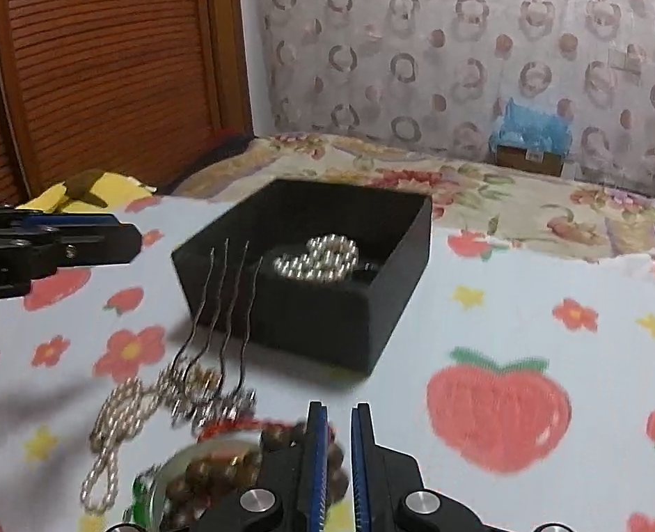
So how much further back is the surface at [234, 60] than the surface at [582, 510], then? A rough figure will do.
1.9 m
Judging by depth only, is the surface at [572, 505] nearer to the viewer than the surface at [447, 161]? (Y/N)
Y
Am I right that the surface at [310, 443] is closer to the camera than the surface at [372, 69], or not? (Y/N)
Y
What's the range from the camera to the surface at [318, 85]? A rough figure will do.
2.2 m
